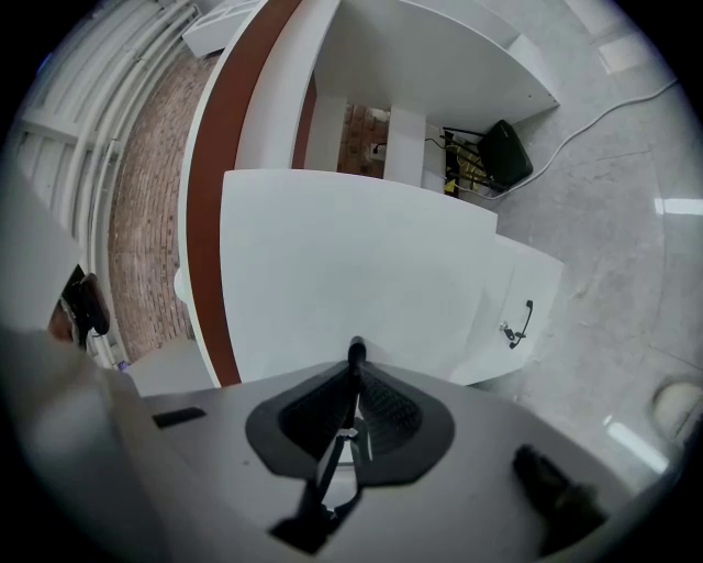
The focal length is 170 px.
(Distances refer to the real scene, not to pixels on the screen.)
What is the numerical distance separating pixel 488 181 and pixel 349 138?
0.661m

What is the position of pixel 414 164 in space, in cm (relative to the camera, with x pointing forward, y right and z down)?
(54.4, 23.0, -44.5)

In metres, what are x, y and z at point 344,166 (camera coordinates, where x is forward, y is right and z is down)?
(0.707, -0.050, -0.545)

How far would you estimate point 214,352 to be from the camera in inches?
6.59

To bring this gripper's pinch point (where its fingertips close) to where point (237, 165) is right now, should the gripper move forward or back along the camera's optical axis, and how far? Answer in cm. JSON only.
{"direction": "forward", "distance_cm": 5.9}

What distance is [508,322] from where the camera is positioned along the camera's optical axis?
0.260 metres

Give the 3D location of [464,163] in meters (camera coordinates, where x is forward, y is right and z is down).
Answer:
(0.630, 0.538, -0.575)

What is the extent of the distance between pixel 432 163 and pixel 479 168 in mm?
241

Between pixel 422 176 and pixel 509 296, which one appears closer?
pixel 509 296

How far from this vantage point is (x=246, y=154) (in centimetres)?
16.3

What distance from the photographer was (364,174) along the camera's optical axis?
72.3cm

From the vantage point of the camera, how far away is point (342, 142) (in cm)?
68.1

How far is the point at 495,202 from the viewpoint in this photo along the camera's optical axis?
0.499 m

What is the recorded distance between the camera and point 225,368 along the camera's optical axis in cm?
18.8

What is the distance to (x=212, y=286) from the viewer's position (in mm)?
164

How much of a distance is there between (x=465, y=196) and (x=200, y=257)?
0.969 m

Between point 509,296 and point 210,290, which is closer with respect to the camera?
point 210,290

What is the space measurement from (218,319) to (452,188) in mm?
993

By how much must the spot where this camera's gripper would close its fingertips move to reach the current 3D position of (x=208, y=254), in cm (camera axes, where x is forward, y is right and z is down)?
(4.6, -16.0, -8.2)

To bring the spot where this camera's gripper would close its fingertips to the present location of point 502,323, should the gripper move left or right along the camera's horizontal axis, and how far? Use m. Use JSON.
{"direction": "right", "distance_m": 0.298}

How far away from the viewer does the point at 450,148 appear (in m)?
0.638

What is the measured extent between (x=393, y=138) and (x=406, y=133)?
0.062 m

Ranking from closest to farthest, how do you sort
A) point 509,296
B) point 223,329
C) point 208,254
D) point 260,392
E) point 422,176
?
1. point 260,392
2. point 208,254
3. point 223,329
4. point 509,296
5. point 422,176

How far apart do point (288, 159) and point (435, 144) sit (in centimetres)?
86.4

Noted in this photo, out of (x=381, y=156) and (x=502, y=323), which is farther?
(x=381, y=156)

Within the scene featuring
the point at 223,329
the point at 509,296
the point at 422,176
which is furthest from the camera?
the point at 422,176

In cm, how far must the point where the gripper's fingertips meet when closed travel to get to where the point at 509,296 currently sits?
32.7
